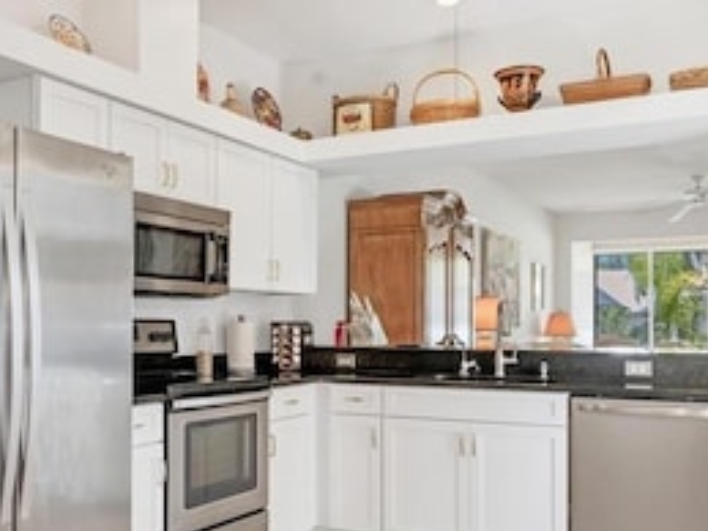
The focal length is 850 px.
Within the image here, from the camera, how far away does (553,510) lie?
406 centimetres

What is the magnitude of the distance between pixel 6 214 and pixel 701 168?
12.6ft

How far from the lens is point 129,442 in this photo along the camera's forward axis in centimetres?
289

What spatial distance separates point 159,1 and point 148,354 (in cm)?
163

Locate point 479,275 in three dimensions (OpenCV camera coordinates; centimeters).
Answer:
(74, 8, 524)

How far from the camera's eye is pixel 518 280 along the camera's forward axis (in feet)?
17.3

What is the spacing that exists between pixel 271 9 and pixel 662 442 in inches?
115

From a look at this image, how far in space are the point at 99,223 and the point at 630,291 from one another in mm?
3397

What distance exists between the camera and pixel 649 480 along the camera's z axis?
390 centimetres

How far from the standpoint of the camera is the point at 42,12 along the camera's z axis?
3.76 m

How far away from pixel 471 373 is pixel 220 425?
1664 mm

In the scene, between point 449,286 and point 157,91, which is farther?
point 449,286

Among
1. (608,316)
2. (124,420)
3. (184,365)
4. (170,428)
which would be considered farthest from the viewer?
(608,316)

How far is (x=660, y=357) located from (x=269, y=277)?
207 centimetres

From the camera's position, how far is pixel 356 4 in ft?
15.1

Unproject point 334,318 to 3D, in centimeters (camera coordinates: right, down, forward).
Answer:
(-13, 35, 533)

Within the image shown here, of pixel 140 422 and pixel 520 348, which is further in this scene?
pixel 520 348

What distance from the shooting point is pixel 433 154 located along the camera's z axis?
15.7 feet

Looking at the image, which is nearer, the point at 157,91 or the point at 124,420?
the point at 124,420

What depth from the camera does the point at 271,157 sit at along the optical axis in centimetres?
480

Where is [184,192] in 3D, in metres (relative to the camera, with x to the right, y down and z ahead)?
(-0.82, -0.34, 4.08)

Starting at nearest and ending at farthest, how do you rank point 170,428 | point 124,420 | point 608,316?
1. point 124,420
2. point 170,428
3. point 608,316

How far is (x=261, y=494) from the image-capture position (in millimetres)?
4013
